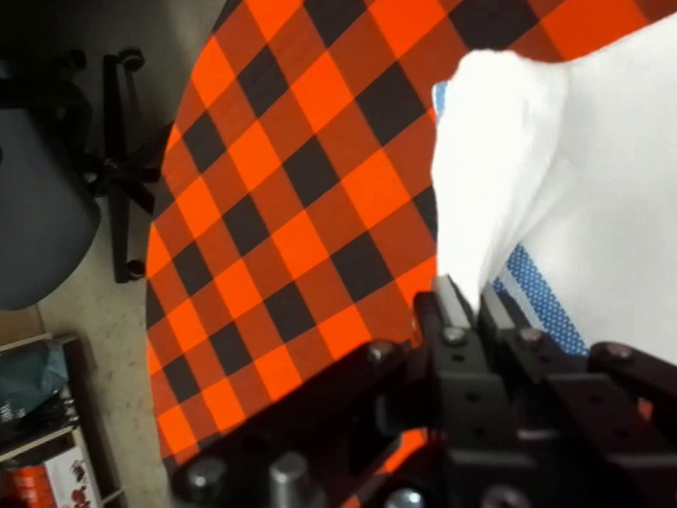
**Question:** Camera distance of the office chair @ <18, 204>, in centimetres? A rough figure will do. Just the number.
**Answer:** 111

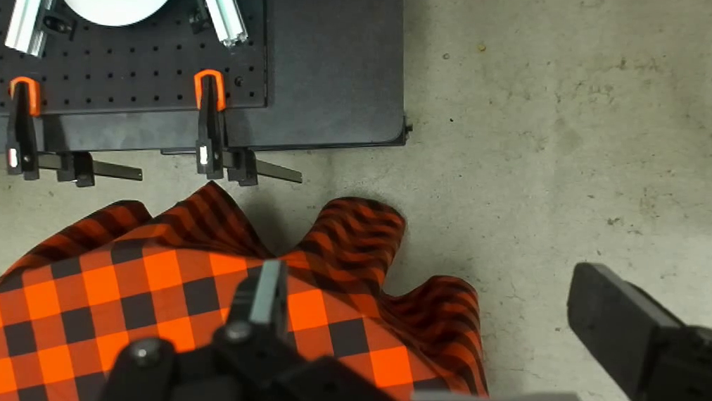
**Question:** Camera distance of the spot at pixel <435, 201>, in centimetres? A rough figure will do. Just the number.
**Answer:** 130

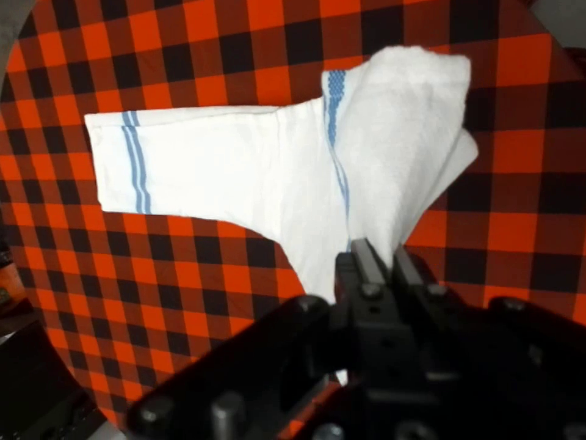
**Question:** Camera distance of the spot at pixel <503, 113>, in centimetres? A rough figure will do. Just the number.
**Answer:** 41

